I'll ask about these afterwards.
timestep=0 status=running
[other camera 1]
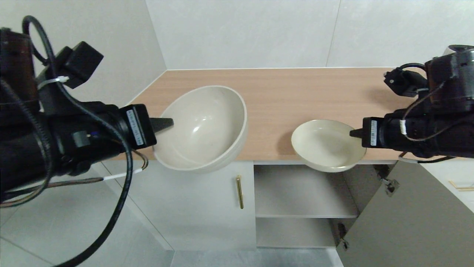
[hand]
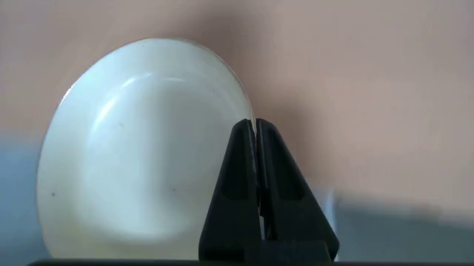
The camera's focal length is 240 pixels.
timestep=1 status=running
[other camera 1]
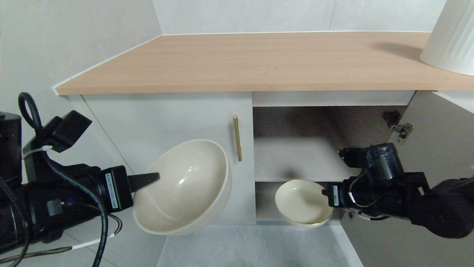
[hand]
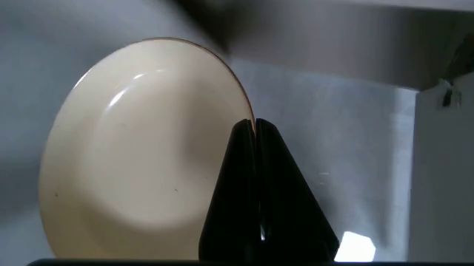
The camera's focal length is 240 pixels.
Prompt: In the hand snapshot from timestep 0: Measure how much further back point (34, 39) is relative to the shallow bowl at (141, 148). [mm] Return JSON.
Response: {"value_mm": 64}

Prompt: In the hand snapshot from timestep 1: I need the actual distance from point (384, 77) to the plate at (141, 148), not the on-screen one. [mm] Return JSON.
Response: {"value_mm": 441}

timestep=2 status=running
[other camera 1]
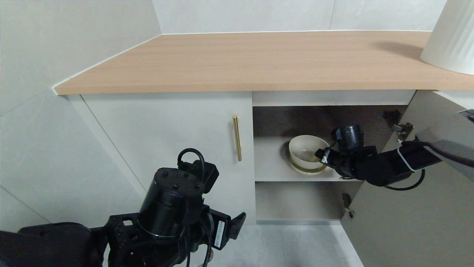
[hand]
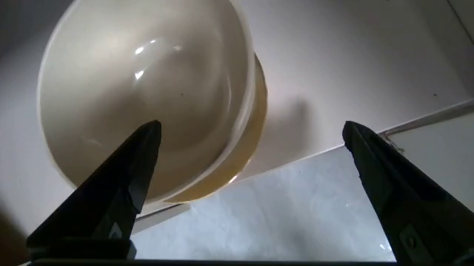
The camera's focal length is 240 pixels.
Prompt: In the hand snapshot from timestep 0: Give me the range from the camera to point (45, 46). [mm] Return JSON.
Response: {"value_mm": 219}

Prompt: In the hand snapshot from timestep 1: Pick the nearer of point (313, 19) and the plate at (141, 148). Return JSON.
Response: {"value": "plate at (141, 148)"}

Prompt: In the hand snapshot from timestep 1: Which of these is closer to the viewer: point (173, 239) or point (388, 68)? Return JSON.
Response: {"value": "point (173, 239)"}

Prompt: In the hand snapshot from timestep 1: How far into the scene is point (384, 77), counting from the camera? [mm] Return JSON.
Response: {"value_mm": 433}

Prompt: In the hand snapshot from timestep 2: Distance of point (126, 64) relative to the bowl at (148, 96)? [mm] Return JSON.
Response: {"value_mm": 26}

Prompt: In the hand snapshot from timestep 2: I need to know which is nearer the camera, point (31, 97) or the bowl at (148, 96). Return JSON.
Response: {"value": "bowl at (148, 96)"}

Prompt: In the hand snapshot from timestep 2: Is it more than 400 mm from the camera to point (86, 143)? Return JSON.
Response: {"value": false}

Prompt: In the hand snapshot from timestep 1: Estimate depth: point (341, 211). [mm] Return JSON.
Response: {"value_mm": 570}

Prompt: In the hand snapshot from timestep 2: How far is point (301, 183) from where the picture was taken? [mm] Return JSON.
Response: {"value_mm": 547}

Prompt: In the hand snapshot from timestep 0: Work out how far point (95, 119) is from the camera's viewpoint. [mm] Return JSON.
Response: {"value_mm": 162}

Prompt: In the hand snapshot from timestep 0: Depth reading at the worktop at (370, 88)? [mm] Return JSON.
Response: {"value_mm": 161}

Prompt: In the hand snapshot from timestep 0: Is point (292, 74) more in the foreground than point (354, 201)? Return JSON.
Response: {"value": false}

